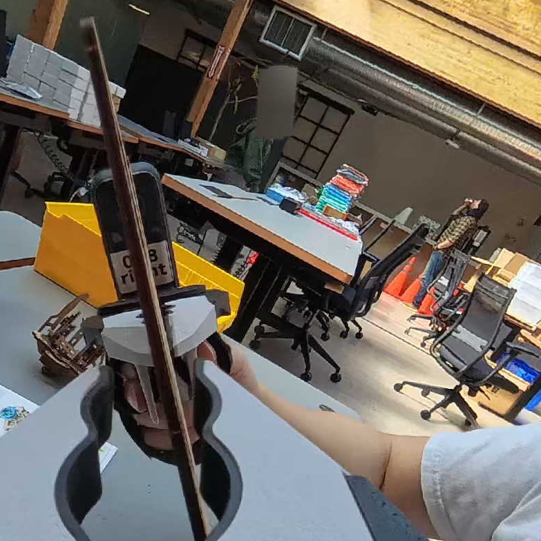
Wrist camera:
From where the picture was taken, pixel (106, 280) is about 31.6 inches away.
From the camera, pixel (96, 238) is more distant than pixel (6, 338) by 8.0 inches.
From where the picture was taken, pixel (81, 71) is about 134.2 inches away.
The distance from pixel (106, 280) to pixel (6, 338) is 8.9 inches.
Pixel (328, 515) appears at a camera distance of 3.3 inches.
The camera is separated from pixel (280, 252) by 84.2 inches.
